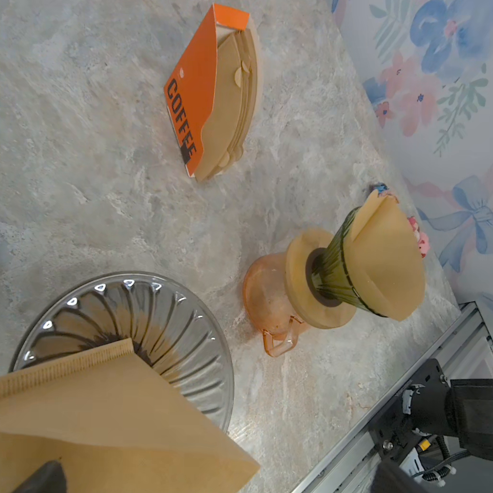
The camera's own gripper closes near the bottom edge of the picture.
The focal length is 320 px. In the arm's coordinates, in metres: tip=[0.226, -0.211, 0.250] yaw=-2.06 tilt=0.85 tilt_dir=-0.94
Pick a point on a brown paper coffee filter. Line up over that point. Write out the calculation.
Brown paper coffee filter: pixel (187, 472)
Going straight down, the gripper lands at: (173, 454)
Error right in the picture ≈ 0.008 m
Error up in the picture ≈ -0.007 m
Picture right, in the arm's axes = (cos(yaw), sin(yaw)) = (cos(-2.06), sin(-2.06)) = (-0.470, -0.883)
Picture up, in the arm's axes = (-sin(yaw), cos(yaw)) = (0.883, -0.470)
Move = error right × picture right + error up × picture up = 0.008 × (-0.470, -0.883) + (-0.007) × (0.883, -0.470) = (-0.010, -0.004) m
Goal = tip + move = (0.226, -0.211) + (-0.010, -0.004) = (0.216, -0.215) m
Length of the move = √((-0.010)² + (-0.004)²) = 0.011 m
Already lined up (within 0.02 m)? 0.011 < 0.02, so yes
